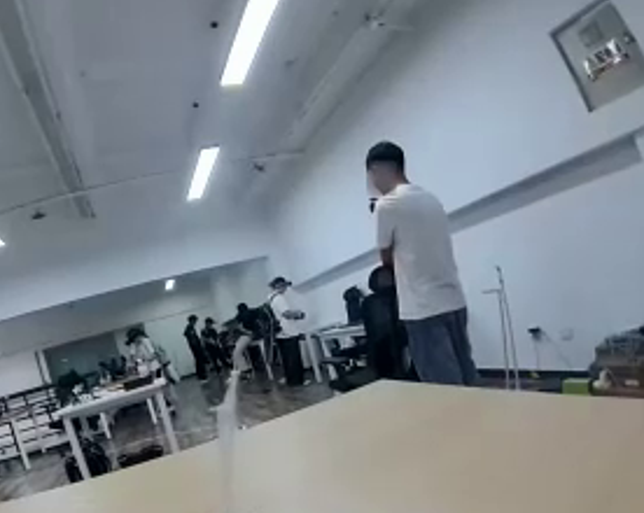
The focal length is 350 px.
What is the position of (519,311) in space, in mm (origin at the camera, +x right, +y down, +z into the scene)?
(1595, 369, 2777)

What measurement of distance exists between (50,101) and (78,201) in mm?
2298

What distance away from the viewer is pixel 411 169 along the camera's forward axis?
134.33 inches

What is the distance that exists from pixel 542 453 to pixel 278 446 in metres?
0.415

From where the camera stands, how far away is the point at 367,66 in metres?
3.520

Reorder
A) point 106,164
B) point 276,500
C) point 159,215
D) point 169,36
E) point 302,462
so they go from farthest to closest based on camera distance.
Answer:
point 159,215, point 106,164, point 169,36, point 302,462, point 276,500

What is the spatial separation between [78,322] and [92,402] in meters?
3.431

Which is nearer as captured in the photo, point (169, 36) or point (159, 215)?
point (169, 36)

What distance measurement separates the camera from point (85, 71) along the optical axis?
259.9 centimetres

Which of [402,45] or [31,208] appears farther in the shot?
[31,208]

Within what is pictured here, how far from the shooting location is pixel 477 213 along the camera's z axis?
9.807ft

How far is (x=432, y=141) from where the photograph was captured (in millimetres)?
3135

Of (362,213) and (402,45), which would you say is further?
(362,213)

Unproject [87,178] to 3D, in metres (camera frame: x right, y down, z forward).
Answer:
(-2.994, -1.202, 4.076)

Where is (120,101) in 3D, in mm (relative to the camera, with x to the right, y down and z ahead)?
(-1906, -1676, 3174)

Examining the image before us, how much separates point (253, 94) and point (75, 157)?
2.169 metres

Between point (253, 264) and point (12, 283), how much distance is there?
4.026 metres

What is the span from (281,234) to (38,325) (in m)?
4.384

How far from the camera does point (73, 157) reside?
348.2 centimetres

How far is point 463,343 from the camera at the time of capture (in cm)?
178.2

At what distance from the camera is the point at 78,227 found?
472.7 centimetres

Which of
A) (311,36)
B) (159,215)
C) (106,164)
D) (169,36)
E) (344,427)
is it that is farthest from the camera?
(159,215)

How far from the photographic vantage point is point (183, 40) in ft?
9.257
